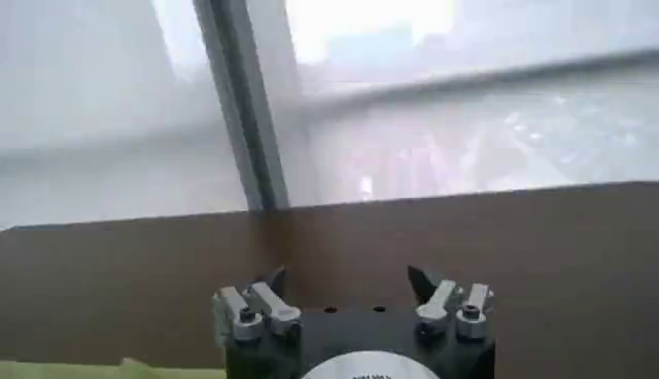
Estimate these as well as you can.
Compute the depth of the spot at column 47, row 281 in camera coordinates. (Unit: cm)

about 46.8 cm

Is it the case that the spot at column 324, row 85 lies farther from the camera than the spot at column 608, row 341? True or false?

true

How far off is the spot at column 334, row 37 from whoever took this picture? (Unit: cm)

about 63.8 cm

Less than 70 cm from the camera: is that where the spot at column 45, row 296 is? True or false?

true

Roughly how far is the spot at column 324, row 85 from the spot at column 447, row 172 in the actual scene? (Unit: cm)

about 30.9 cm

